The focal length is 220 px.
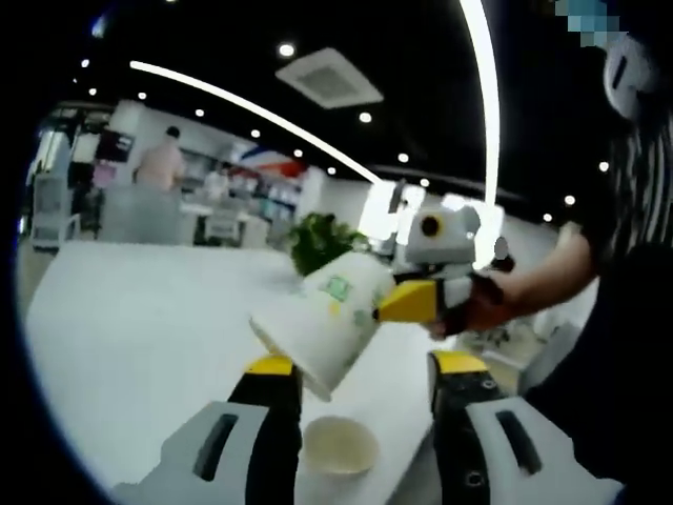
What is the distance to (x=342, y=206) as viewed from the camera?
6.274 m

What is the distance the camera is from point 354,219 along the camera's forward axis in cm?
609.0

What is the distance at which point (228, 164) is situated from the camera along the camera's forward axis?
4.155m

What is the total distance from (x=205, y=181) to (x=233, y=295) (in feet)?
15.015

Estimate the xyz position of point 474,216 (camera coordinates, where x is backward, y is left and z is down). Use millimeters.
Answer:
(-230, -133, -49)

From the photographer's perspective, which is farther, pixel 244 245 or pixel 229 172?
pixel 229 172

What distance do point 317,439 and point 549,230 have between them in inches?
234.61

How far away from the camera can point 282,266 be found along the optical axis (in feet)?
3.611

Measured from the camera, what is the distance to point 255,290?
2.293ft

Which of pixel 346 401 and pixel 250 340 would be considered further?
pixel 250 340

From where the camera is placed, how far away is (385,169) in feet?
17.154

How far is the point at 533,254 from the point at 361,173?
4.832 metres

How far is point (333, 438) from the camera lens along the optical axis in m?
0.157

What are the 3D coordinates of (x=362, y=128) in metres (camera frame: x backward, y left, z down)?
(-3.744, -0.059, -2.472)

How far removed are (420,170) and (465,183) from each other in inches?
44.42

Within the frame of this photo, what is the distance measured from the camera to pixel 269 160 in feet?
16.525

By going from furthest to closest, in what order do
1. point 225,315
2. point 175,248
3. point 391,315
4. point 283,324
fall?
point 175,248
point 225,315
point 391,315
point 283,324
